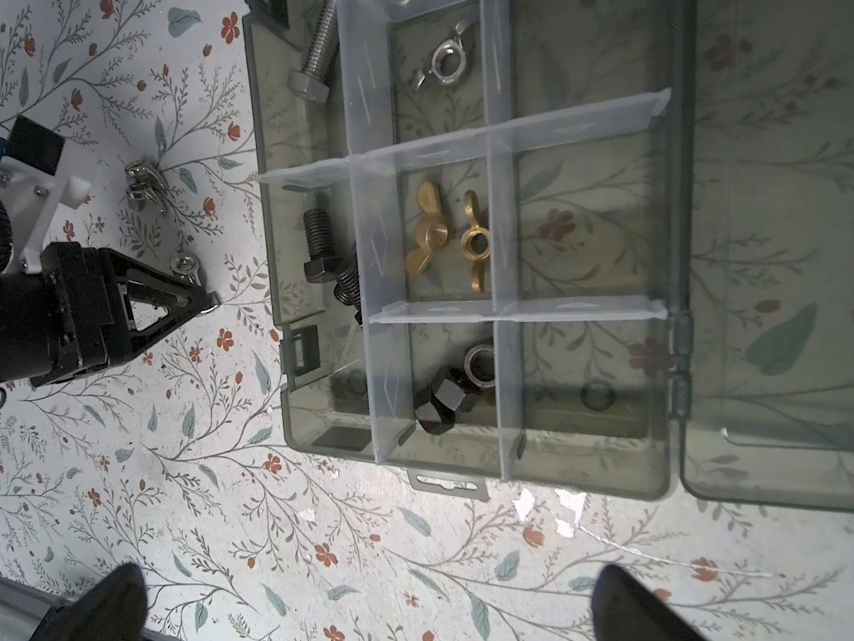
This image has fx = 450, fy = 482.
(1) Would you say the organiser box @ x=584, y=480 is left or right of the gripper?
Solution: right
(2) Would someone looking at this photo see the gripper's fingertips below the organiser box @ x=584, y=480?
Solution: yes
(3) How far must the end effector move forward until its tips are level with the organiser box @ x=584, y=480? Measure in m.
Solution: 0.090
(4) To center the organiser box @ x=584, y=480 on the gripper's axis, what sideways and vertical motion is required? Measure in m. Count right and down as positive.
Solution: [0.098, 0.059]
